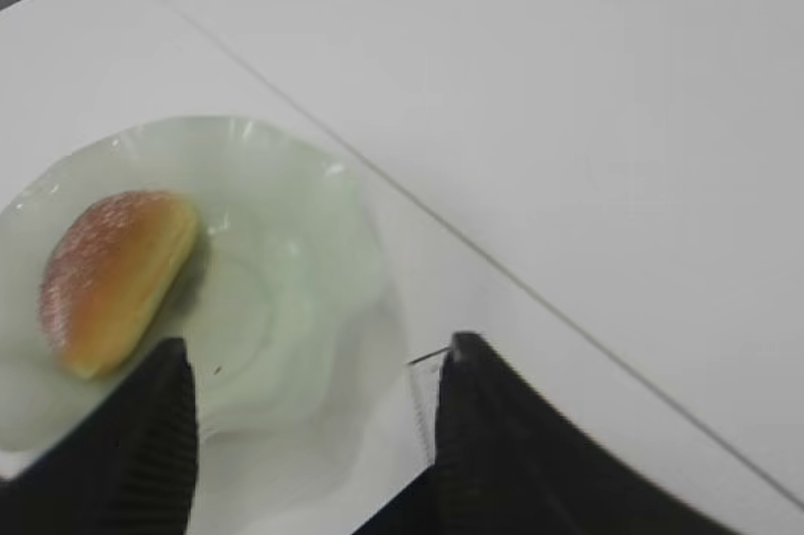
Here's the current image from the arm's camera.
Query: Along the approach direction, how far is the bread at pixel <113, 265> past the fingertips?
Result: 9.0 in from the fingertips.
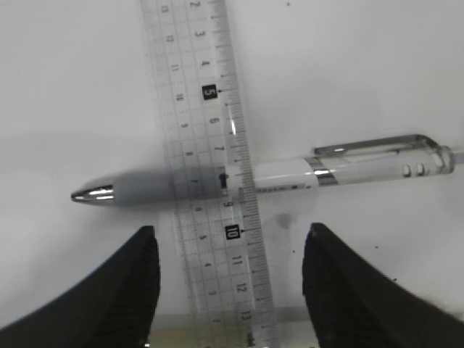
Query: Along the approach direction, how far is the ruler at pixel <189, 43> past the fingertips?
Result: 1.4 in from the fingertips.
